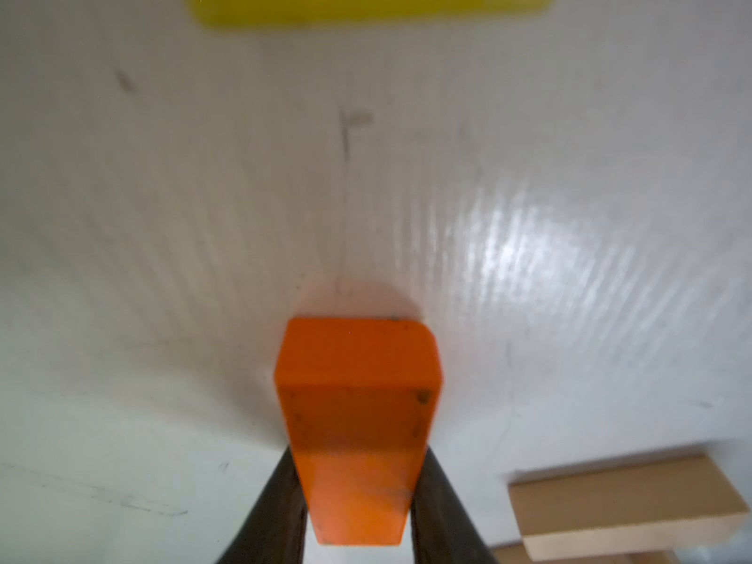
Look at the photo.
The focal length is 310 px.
- how far should the hand go to the side and up or down to be in front of the orange block
- 0.2 centimeters right; 4.2 centimeters up.
- In the image from the wrist camera, what shift lines the gripper up on the short beige plank @ x=672, y=504?
- 9.1 centimeters right; 0.7 centimeters down.
